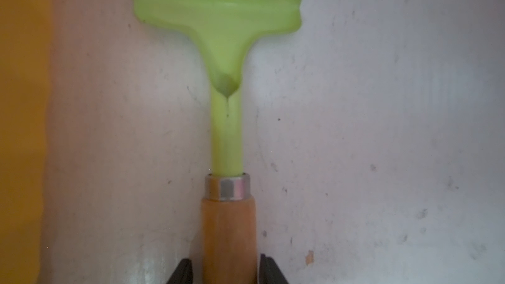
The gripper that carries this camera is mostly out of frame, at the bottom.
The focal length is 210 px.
Prompt: For the green hand rake at 226,60, what's the left/right correction for the gripper (centimetres)? Reply in plain English.
Response: The TCP must translate sideways to align with the green hand rake at 226,60, by 0.2 cm left.

Prompt: fingertips—the wooden handle at 228,222 distance (centimetres)? Reply in plain English.
Response: From the fingertips, the distance to the wooden handle at 228,222 comes to 3.1 cm.

Prompt: What's the forward offset of the green hand rake at 226,60 from the fingertips along the tool axis (centimetres)? Reply in plain English.
Response: Looking down the gripper's axis, the fingertips are behind the green hand rake at 226,60 by 2.9 cm.

Prompt: Is it an upward or downward move in the gripper's image to point at the green hand rake at 226,60? Reply in plain English.
Response: Seen from the hand camera, aiming at the green hand rake at 226,60 calls for a shift up.

